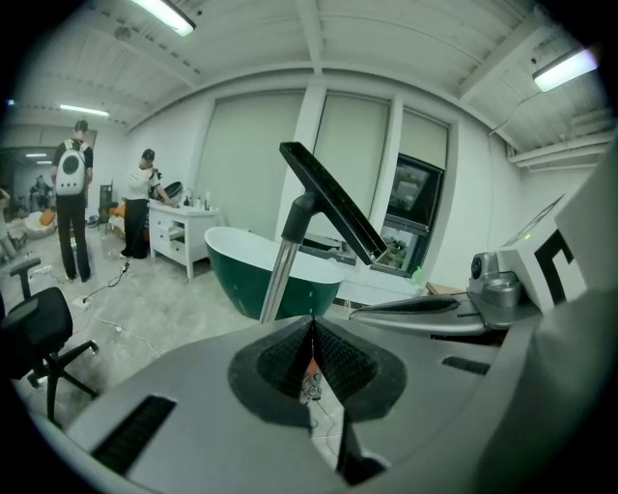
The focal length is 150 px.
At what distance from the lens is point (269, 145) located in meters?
1.568

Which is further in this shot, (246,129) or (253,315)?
(246,129)

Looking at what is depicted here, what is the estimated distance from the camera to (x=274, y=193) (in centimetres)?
168.4

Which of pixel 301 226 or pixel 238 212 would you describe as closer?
pixel 301 226

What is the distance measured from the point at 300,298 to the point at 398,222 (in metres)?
1.407

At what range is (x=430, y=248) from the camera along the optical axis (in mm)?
1498

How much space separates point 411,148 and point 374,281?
1.646 metres

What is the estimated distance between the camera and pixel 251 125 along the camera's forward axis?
5.057 feet

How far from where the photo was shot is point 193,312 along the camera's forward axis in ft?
3.275

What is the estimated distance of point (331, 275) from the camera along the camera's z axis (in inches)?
50.54

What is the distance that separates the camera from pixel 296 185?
148.2cm

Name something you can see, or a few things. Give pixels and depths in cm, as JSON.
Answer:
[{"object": "wand", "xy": [278, 270], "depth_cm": 23.9}]

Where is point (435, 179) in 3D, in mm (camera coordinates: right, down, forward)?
(1532, -808, 1396)

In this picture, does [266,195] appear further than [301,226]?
Yes

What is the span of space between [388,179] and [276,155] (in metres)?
1.304

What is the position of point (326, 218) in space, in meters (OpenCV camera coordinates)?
(0.179, -0.305, 1.656)

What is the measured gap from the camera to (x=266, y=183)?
167.3cm

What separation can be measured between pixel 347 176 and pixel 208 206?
1670mm
